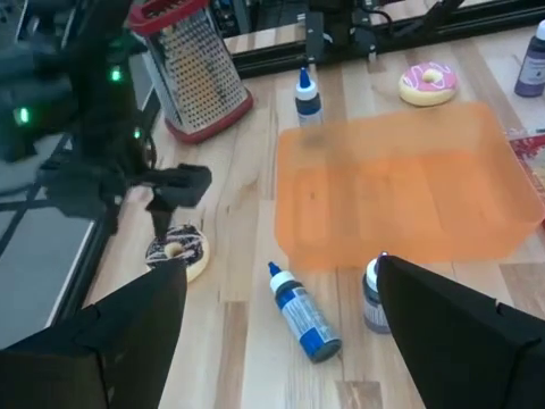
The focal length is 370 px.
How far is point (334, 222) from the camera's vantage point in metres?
0.464

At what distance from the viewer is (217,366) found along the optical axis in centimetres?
37.7

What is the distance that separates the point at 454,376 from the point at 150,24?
0.535 metres

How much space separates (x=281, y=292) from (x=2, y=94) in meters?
0.295

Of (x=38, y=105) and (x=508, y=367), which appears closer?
(x=508, y=367)

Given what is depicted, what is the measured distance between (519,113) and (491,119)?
0.402 feet

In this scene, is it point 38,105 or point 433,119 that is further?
point 433,119

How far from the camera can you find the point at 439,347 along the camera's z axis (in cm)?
7.9

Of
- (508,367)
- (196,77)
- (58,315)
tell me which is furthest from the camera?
(196,77)

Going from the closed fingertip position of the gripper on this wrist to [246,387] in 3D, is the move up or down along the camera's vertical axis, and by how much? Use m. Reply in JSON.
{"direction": "down", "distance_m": 0.160}

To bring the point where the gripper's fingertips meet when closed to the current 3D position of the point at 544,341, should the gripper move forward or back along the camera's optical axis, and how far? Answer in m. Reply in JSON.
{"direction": "back", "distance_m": 0.049}

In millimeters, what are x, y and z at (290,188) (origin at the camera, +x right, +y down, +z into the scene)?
(24, -23, 512)

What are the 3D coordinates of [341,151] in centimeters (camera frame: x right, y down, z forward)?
(9.4, -7.3, 51.4)

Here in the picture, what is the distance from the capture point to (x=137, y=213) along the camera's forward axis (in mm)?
550

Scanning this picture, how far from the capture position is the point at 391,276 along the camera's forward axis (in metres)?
0.100

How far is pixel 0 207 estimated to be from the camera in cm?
206.9

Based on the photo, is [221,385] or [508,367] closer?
[508,367]

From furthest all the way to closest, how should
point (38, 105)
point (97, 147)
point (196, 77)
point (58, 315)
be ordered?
point (196, 77) → point (58, 315) → point (97, 147) → point (38, 105)

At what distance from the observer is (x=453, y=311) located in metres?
0.075

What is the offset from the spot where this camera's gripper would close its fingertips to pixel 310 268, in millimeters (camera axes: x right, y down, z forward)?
(39, 54, 318)

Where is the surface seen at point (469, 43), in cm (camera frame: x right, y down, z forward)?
(33.4, -27.3, 64.0)

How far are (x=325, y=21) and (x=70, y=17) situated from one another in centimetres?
50.4

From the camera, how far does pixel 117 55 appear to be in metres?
0.304

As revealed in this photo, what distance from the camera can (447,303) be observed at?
0.077 meters

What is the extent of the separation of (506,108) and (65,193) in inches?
22.20

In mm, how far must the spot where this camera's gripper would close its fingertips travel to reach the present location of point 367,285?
224

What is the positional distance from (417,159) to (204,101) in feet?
1.095
